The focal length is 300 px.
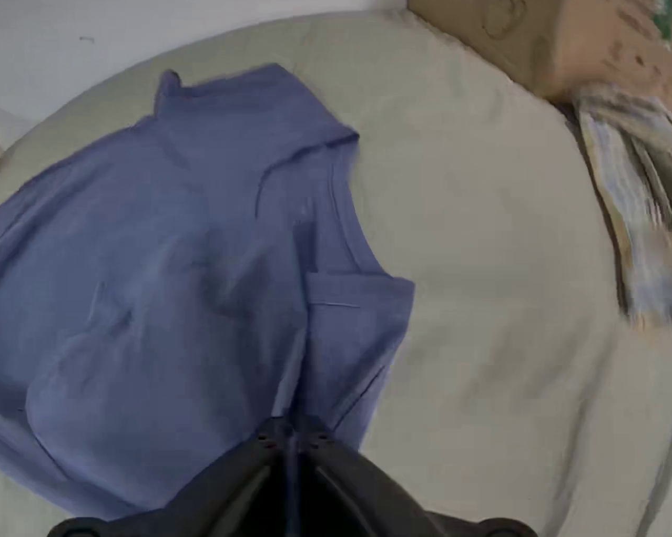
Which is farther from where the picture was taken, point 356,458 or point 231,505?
point 356,458

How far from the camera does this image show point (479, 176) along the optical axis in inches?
9.74

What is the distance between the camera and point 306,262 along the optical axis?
0.194m

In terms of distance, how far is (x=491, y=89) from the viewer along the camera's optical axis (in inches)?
13.82

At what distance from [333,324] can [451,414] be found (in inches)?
3.42

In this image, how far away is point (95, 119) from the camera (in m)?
0.422

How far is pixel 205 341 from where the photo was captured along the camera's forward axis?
16.0 cm

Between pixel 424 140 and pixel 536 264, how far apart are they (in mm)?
158

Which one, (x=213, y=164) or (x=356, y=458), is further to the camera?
(x=213, y=164)

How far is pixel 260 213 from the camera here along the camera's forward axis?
0.217 meters

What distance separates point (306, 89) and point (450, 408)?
1.179ft

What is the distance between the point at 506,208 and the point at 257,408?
240mm

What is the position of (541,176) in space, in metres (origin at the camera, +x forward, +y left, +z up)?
(0.251, -0.209, 0.095)

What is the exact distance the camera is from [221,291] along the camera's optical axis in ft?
0.585

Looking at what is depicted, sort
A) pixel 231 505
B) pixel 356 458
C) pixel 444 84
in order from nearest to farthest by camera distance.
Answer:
pixel 231 505 < pixel 356 458 < pixel 444 84

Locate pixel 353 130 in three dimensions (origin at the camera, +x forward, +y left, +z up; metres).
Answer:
(0.283, -0.021, 0.139)

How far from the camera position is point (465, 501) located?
0.120m

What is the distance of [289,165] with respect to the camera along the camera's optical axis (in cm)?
24.6

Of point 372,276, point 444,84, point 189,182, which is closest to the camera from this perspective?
point 372,276

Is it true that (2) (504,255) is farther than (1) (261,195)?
No

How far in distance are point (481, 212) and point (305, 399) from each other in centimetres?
19.3

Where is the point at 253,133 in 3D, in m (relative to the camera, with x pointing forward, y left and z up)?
(0.268, 0.076, 0.134)

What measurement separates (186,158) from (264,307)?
18.6 centimetres
